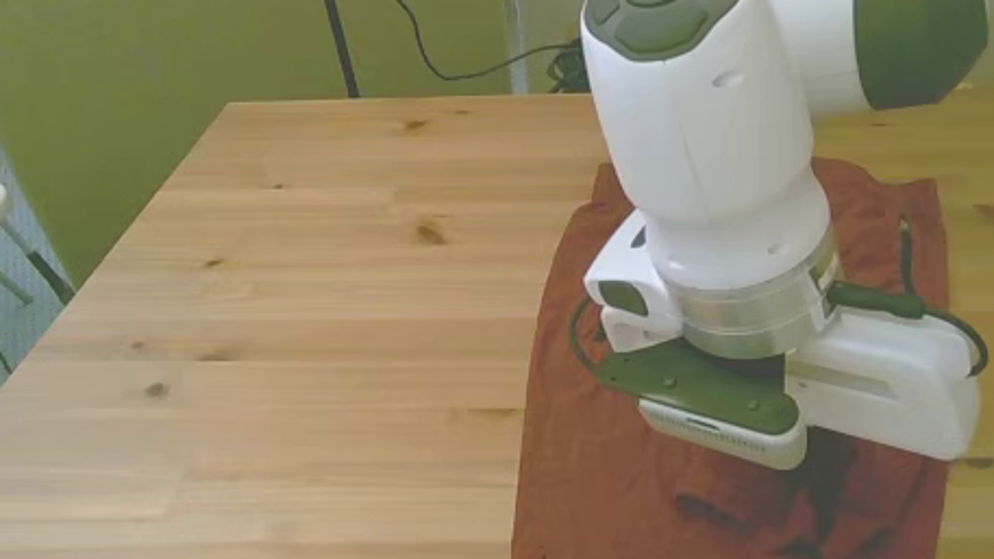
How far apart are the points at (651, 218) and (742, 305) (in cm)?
5.6
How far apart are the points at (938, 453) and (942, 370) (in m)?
0.051
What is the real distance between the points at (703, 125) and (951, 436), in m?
0.195
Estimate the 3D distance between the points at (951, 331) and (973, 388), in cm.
5.3
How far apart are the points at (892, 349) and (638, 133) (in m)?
0.154
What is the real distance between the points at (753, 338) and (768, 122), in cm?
11.0
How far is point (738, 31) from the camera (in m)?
0.326
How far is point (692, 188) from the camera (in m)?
0.348
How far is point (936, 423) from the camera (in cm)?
39.3
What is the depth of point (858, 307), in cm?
39.3
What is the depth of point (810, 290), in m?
0.388
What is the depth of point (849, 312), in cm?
40.1
